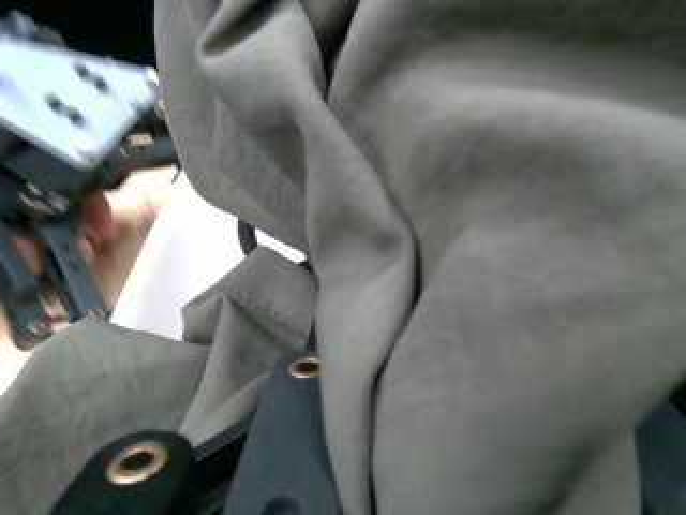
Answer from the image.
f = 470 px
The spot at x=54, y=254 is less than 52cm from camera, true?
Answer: Yes
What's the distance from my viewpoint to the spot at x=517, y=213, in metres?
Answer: Approx. 0.059m
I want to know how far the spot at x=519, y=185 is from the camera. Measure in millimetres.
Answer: Approx. 58mm
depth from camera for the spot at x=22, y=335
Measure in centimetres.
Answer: Approx. 20.4cm
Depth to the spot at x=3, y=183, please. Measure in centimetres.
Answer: Approx. 20.9cm
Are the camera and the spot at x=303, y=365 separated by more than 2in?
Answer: Yes
